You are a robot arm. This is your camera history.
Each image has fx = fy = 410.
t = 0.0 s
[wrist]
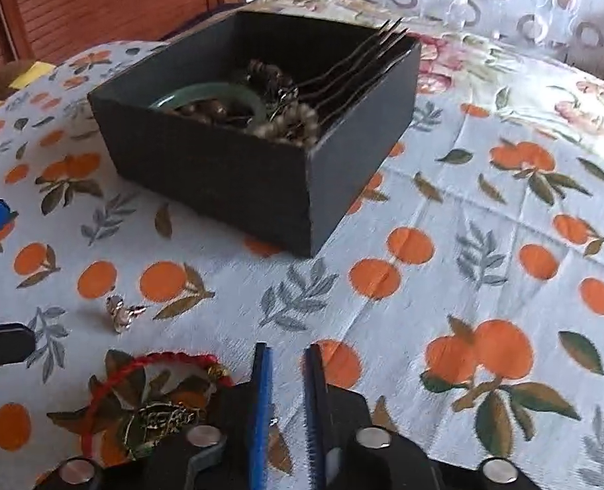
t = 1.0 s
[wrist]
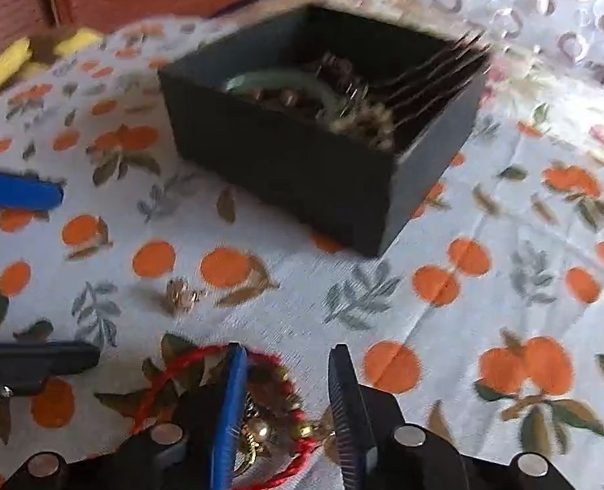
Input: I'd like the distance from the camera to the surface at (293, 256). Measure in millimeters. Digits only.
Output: 175
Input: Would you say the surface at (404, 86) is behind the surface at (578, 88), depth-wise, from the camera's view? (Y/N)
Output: N
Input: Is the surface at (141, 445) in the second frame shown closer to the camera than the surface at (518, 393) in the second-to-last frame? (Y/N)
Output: Y
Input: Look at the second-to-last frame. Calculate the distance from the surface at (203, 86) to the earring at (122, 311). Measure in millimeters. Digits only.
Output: 141
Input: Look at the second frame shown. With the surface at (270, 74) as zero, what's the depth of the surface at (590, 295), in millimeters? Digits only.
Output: -62
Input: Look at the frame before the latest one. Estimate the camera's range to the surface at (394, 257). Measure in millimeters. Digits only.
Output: 172
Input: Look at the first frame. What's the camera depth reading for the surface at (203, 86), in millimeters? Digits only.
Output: 221
